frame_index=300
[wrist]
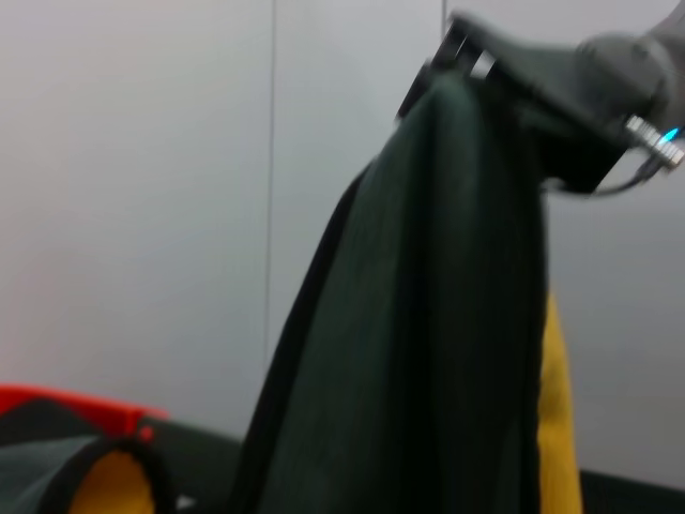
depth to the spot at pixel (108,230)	46.7 cm
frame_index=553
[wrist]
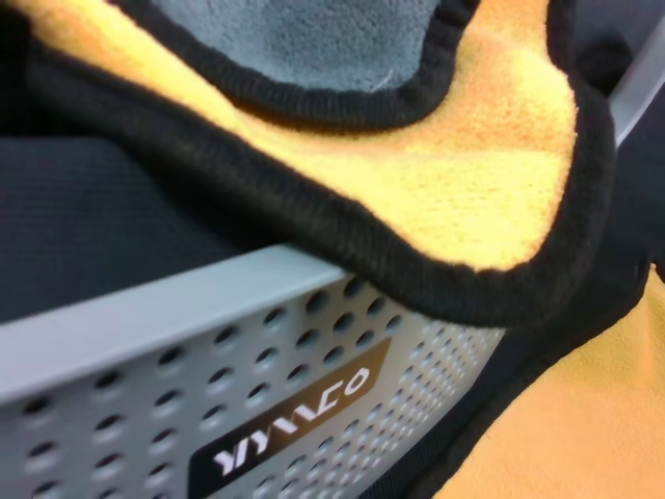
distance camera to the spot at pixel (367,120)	13.5 cm
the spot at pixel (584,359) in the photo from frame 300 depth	86.6 cm
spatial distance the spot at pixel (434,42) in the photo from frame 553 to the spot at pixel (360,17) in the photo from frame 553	1.8 cm
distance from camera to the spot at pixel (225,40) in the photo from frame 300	54.6 cm
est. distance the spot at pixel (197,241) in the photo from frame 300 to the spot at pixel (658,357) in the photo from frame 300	61.8 cm
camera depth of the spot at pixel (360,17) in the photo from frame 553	14.2 cm
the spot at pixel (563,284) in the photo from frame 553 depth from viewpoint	11.8 cm
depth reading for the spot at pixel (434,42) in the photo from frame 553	14.3 cm
